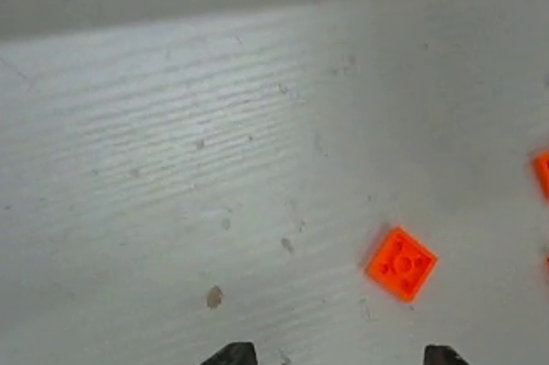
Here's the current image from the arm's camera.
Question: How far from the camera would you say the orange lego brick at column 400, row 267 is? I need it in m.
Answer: 0.200

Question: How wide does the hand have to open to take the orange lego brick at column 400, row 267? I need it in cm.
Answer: 1.7

